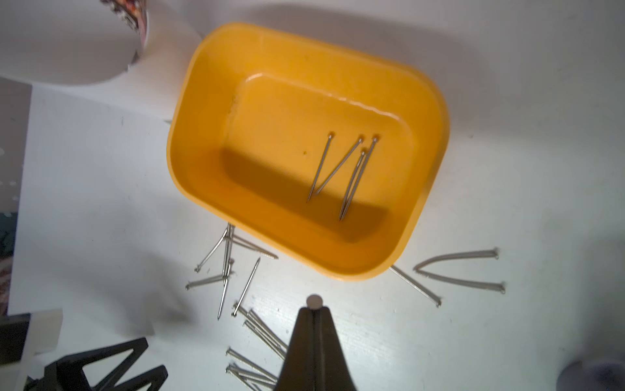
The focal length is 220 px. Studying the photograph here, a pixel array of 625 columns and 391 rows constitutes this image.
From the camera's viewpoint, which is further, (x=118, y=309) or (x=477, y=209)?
(x=118, y=309)

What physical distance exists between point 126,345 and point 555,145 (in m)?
0.500

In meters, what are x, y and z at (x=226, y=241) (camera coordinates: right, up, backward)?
(-0.111, -0.057, -0.281)

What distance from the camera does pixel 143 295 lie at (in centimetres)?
31.6

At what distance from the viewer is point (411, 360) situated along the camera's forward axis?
8.78 inches

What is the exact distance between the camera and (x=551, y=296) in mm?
193

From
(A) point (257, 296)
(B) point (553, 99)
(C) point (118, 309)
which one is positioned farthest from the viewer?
(C) point (118, 309)

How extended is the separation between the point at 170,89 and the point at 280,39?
12.0cm

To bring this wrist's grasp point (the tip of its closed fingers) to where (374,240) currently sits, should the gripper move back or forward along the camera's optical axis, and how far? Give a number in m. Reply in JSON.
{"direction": "forward", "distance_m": 0.128}

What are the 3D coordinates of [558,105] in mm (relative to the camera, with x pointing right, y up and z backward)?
(216, 72, -192)

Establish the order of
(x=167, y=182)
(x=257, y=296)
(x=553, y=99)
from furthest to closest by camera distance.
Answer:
1. (x=167, y=182)
2. (x=257, y=296)
3. (x=553, y=99)

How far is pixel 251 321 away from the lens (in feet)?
0.882

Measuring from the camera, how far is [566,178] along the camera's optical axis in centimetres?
19.1

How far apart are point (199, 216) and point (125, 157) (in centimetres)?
15.5

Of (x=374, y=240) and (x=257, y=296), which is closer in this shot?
(x=374, y=240)

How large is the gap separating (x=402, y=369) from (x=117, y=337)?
0.404m

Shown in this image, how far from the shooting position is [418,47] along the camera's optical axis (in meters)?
0.222

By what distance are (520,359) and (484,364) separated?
3.0cm

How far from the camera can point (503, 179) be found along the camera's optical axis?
203mm

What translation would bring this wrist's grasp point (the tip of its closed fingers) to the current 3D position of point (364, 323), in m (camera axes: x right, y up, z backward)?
(0.054, -0.080, -0.140)

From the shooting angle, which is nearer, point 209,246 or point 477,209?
point 477,209

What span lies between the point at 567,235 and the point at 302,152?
0.254m

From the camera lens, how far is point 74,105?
35.6 cm

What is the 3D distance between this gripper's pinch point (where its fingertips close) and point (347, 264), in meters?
0.103

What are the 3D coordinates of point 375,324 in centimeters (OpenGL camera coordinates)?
(6.7, -13.0, -23.2)

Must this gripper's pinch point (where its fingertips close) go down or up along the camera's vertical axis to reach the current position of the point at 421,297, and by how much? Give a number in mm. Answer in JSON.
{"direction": "down", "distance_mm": 47}

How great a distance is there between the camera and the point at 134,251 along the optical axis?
1.053 feet
